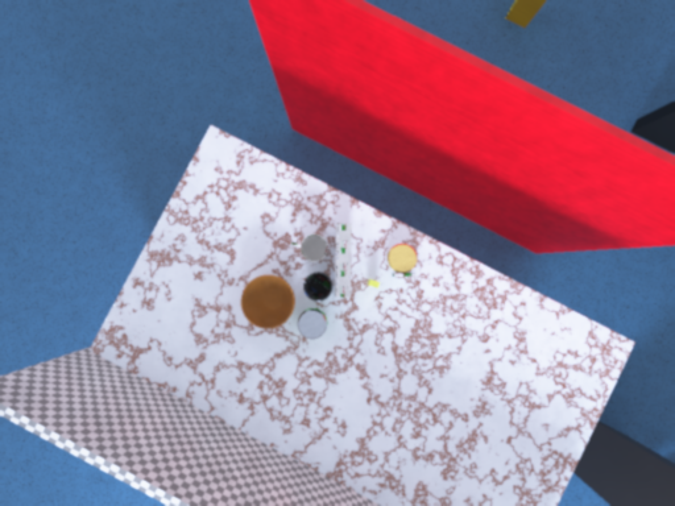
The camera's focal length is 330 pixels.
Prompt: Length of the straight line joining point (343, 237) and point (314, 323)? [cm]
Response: 26 centimeters

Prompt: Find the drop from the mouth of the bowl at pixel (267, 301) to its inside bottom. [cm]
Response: 7 centimeters

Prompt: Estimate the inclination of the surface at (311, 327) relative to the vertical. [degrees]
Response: 90 deg

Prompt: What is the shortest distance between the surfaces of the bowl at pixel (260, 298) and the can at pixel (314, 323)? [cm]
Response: 3 centimeters

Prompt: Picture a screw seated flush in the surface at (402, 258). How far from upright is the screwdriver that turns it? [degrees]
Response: 0 deg

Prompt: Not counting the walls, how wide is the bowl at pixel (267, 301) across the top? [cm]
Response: 14 centimeters

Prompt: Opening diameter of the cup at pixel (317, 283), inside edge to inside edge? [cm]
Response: 7 centimeters

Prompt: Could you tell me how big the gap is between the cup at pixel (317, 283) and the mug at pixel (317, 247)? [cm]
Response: 3 centimeters

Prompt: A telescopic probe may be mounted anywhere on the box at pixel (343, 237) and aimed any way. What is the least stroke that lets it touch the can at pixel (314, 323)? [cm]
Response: 6 centimeters

